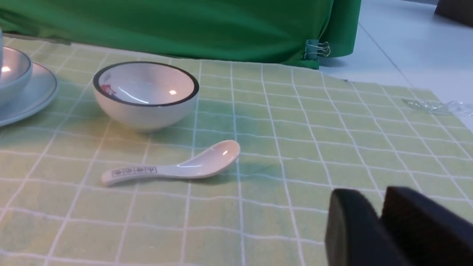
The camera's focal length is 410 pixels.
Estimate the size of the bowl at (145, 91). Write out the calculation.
Actual size ≈ 9.7 cm
Edges: (95, 96), (197, 96)
Size in the image = 197 − 95 = 102 px
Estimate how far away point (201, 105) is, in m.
0.486
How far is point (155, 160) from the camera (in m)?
0.381
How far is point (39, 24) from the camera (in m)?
0.624
